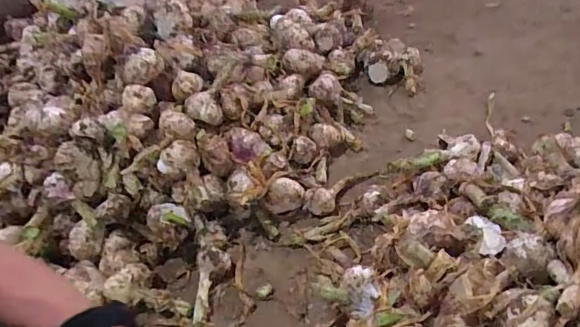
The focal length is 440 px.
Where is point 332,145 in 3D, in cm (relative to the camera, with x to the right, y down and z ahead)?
(6.6, -2.7, 67.4)

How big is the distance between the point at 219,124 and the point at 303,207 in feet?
0.537

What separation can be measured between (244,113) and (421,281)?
351mm

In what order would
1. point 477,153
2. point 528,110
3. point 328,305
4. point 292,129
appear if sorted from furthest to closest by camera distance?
point 528,110
point 292,129
point 477,153
point 328,305

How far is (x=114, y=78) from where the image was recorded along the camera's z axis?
66.9 centimetres

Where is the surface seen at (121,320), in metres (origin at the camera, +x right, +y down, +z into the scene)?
(-0.107, 0.102, 0.307)

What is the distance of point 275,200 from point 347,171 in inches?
5.01

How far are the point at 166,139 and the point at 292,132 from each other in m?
0.166

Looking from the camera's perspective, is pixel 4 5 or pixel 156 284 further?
pixel 4 5

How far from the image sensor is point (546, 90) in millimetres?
722

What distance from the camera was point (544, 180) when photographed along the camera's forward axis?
459mm

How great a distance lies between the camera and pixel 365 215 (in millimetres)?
584

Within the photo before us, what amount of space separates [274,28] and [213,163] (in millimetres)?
337

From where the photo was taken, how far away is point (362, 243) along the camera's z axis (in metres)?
0.572

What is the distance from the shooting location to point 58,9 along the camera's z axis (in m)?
0.765

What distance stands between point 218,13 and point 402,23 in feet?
1.394

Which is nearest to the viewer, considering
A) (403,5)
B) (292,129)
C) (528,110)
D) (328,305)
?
(328,305)

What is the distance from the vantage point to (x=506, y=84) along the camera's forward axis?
717 mm

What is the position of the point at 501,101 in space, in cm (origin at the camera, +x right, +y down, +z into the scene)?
(36.4, -10.7, 71.8)

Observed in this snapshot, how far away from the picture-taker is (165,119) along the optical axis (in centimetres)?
60.3

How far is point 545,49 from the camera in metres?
0.828

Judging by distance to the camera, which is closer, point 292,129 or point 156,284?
point 156,284

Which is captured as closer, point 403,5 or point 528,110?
point 528,110
